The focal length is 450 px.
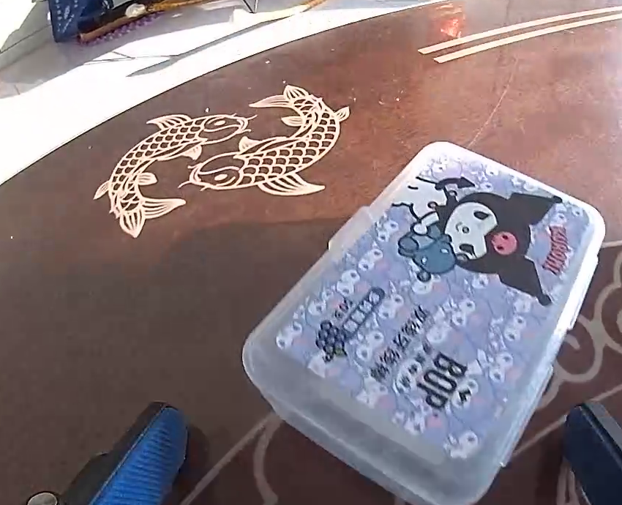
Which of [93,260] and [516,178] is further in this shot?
[93,260]

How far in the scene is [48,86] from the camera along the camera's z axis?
153.8cm

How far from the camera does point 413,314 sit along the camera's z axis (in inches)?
3.88

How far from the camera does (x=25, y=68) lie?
68.50 inches

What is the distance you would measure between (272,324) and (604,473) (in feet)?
0.275

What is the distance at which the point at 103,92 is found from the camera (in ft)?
4.556

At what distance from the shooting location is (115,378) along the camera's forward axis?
0.133m

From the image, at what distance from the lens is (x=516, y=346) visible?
8.9cm

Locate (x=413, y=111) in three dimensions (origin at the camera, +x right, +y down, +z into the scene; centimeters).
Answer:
(4.7, -6.8, 20.4)

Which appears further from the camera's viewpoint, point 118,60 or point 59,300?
point 118,60

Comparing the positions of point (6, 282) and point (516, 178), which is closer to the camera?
point (516, 178)

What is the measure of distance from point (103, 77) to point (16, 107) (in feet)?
1.431

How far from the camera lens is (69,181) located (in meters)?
0.203

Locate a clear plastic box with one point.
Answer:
(427, 312)

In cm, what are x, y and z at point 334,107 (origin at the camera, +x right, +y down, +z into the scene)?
(1.0, -7.0, 21.1)

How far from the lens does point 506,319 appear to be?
0.308 feet

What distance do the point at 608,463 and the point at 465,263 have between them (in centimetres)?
5.9

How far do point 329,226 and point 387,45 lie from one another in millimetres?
154
